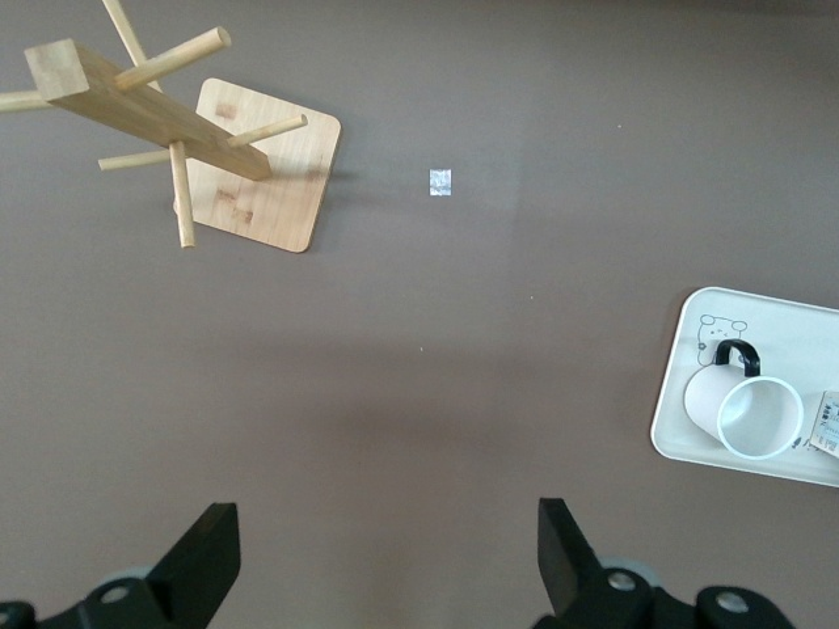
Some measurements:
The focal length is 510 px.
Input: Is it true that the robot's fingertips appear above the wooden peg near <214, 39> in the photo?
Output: no
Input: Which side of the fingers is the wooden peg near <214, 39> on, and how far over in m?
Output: 0.095 to the left
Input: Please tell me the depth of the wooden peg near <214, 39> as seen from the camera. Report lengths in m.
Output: 0.254
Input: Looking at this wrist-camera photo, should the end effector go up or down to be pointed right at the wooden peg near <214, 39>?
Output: up
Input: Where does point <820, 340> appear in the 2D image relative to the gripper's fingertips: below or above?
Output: above
